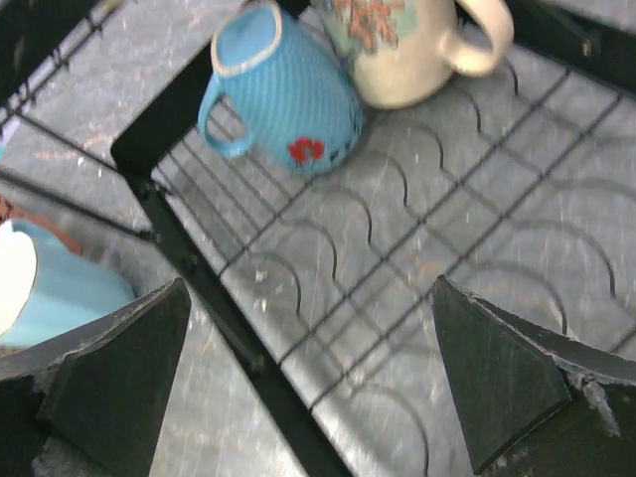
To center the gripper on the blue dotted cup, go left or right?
Left, I think.
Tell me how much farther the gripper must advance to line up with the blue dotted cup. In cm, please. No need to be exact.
Something like 15 cm.
